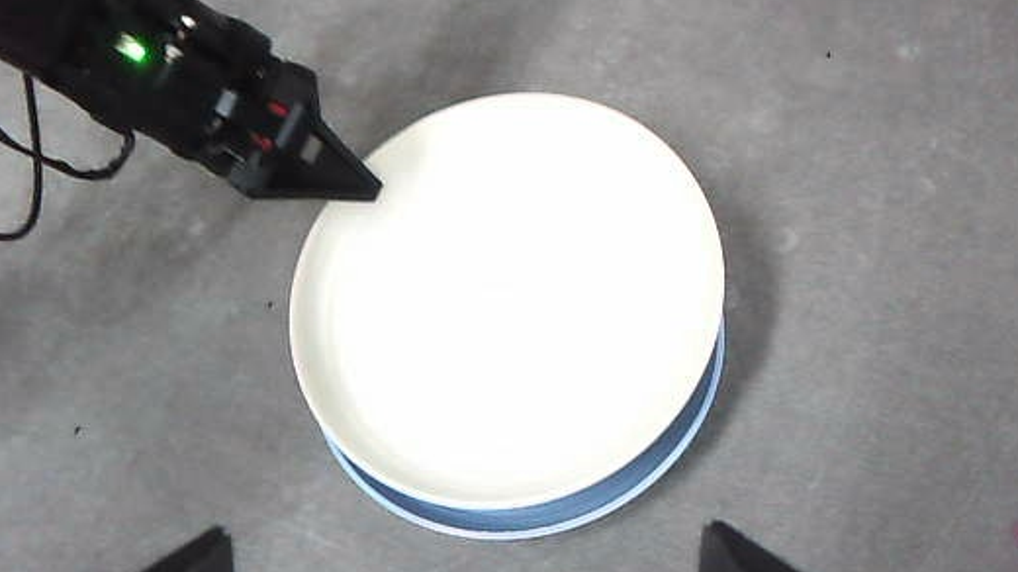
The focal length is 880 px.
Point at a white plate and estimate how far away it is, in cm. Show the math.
Pixel: (504, 324)
Opposite edges: (363, 467), (655, 137)
Size in pixels = sqrt((655 - 363)^2 + (467 - 137)^2) = 441 px
Actual size ≈ 19.5 cm
Depth = focal length * actual size / size in pixels = 880 * 19.5 / 441 = 38.9 cm
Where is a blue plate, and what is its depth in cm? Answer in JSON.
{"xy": [556, 516], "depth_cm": 38.0}
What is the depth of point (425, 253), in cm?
42.4
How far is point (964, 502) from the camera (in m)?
0.367
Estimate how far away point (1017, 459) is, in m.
0.370
